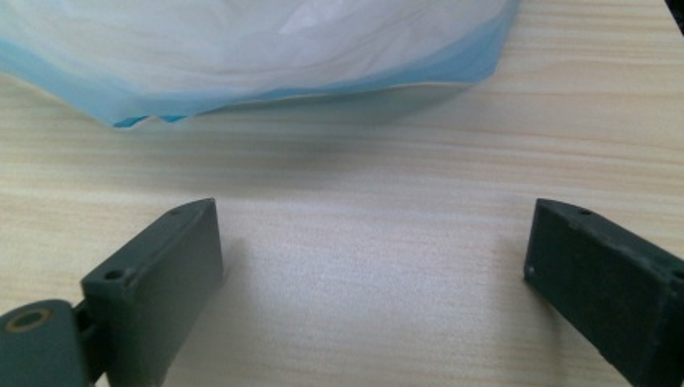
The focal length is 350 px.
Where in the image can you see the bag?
(242, 49)

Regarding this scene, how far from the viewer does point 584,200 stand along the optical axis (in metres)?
0.127

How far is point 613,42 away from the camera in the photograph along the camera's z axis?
165 millimetres

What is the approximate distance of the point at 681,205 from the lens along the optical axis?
12.6cm
